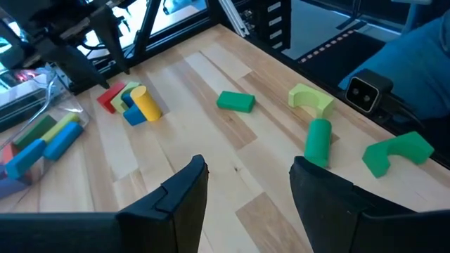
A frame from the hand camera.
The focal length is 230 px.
Operator: remaining gripper advance to the blue bar block located at x=71, y=132, in millimetres?
Robot: Approx. 289 millimetres
Operator: Is the tool tip left of the yellow cylinder located at x=141, y=97?
Robot: No
Operator: sideways move needed to align with the blue bar block located at x=71, y=132, in millimetres?
Robot: 297 millimetres to the left
Operator: What's the range from the camera to the yellow cylinder located at x=141, y=97, in millimetres?
Robot: Approx. 374 millimetres
